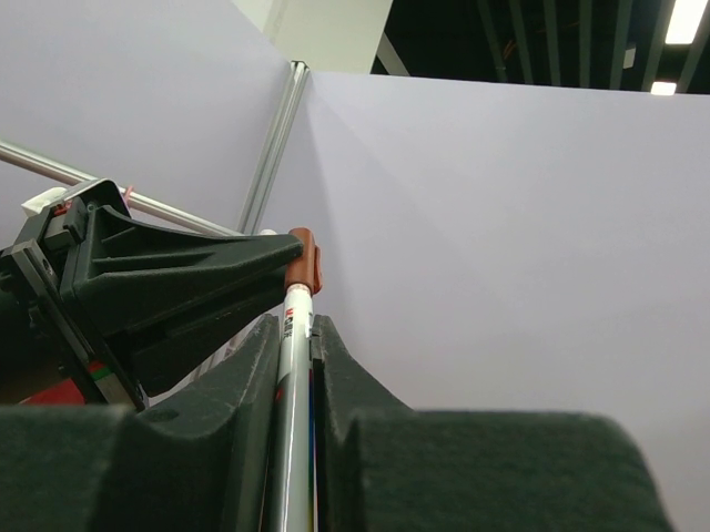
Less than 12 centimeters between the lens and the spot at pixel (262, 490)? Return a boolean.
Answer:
True
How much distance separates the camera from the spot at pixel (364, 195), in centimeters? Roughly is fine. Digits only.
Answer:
92
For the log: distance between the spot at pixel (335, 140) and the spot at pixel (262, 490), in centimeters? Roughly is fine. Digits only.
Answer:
92
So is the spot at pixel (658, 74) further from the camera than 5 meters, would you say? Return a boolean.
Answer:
False
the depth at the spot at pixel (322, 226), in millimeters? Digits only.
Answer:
947
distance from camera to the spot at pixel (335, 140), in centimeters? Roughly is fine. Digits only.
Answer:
96
